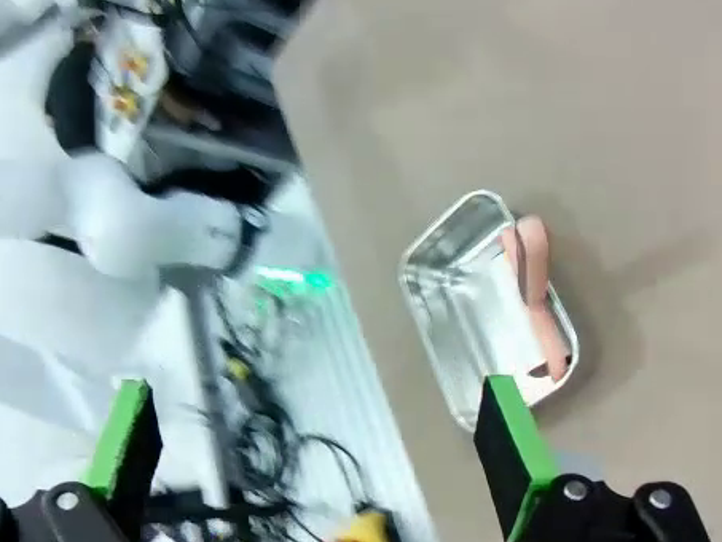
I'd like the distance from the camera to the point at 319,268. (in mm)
The camera is 971 mm from the point at 319,268.
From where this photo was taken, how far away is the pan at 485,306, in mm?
534 mm or so.
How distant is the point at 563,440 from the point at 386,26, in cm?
It comes to 53.9 cm.
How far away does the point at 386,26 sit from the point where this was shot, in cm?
It's 70.3 cm away.
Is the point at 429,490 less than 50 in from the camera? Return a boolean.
true
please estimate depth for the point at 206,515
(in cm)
77.2 cm or so.
